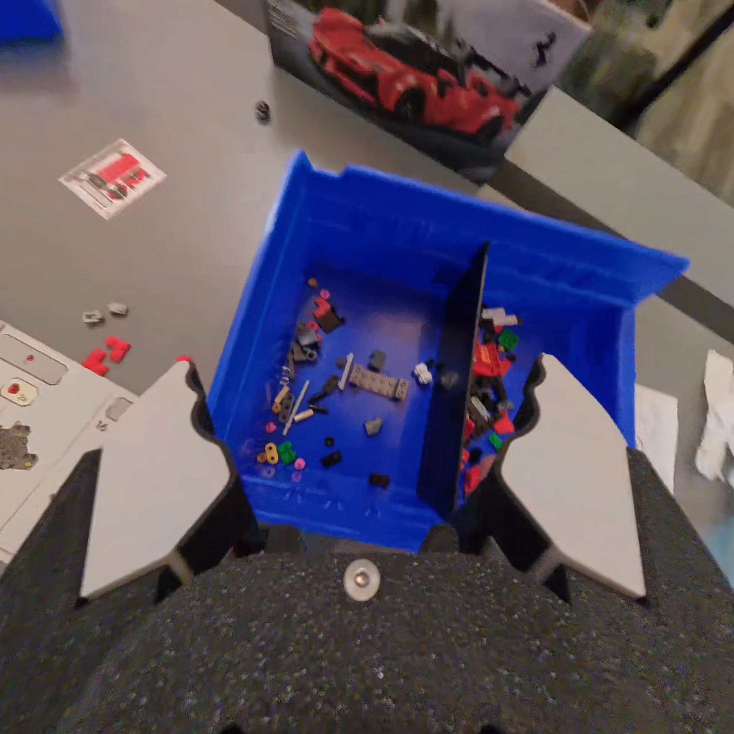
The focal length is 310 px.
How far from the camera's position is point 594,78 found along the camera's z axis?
1461mm

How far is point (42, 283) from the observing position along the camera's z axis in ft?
0.803

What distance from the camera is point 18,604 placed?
1.99 inches

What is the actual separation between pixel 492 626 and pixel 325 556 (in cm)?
2.7

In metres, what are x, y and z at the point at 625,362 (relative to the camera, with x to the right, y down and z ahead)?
(0.209, -0.003, 0.249)

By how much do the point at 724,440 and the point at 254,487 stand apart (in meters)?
0.441

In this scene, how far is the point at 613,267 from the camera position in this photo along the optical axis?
22.7 cm

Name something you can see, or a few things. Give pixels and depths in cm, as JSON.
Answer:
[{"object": "blue parts bin", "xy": [397, 222], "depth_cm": 22.5}, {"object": "black divider", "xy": [457, 381], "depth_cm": 22.0}]

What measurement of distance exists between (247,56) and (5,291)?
32.1 cm

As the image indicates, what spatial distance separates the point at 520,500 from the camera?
6.5 centimetres

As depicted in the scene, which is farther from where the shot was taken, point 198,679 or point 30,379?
point 30,379

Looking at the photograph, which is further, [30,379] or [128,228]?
[128,228]

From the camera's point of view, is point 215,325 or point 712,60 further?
point 712,60

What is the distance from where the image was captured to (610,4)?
157.2 centimetres

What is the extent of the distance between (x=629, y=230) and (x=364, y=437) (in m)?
0.390

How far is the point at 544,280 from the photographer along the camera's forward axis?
0.829 feet

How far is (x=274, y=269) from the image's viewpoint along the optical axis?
0.194 meters

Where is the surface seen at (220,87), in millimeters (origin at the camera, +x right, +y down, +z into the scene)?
(-148, -282, 311)
